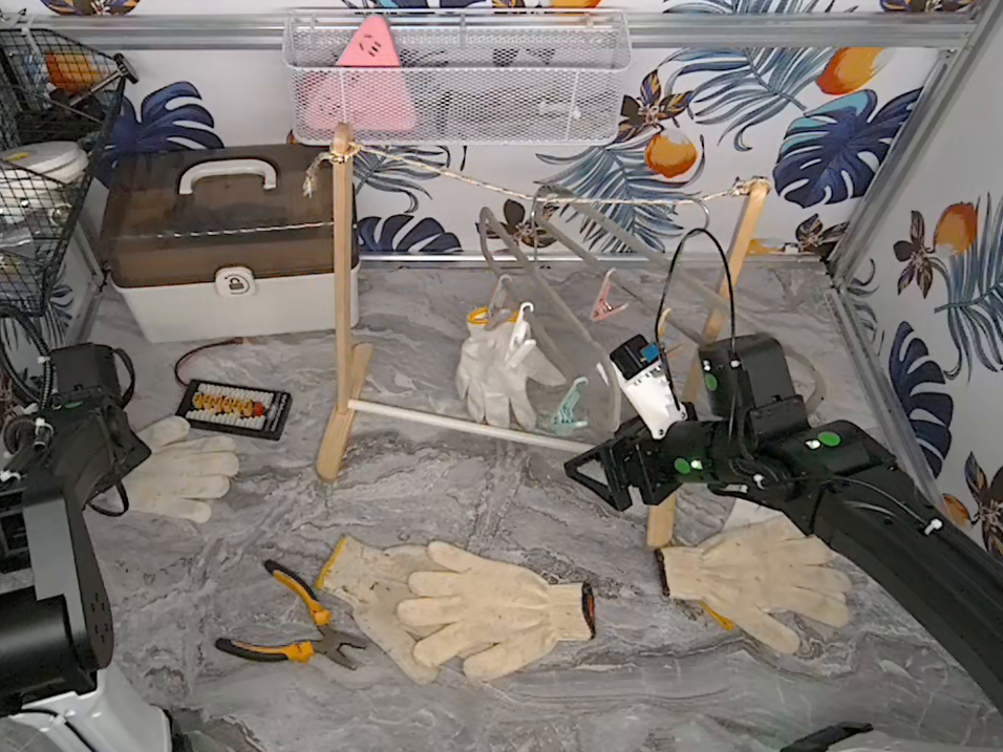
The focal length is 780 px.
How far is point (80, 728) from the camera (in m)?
0.545
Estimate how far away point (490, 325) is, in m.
0.896
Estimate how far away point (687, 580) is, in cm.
90.4
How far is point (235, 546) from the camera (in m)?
0.942
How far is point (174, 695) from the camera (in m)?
0.836
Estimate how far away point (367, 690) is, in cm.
83.8
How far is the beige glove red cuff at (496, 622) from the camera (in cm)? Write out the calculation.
Real size ~ 12.8 cm
Endpoints: (480, 679), (512, 566)
Apparent size = sqrt((512 - 480)**2 + (679 - 566)**2) = 117 px
Depth = focal length * real size / apparent size = 780 * 12.8 / 117 = 85.3 cm
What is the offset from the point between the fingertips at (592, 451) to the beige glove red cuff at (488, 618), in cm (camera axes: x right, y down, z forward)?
-10.4, 19.4, 5.9
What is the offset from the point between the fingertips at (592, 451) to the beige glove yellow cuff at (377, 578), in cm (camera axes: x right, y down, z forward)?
-23.0, 15.9, 9.1
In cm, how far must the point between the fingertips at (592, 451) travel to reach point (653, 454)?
10.6
